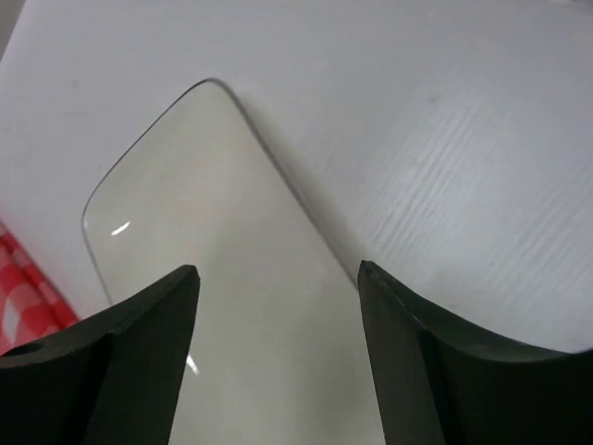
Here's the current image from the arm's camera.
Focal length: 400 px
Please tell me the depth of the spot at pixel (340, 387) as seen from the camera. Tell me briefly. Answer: Along the camera's viewing axis, the spot at pixel (340, 387) is 22.5 cm out.
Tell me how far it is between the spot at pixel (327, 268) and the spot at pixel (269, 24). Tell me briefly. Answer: From the spot at pixel (327, 268) to the spot at pixel (269, 24) it is 16.9 cm.
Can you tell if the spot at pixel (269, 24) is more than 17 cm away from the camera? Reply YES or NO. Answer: YES.
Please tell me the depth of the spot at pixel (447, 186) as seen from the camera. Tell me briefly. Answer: Seen from the camera, the spot at pixel (447, 186) lies at a depth of 20.8 cm.
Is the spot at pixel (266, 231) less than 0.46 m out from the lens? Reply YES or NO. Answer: YES.
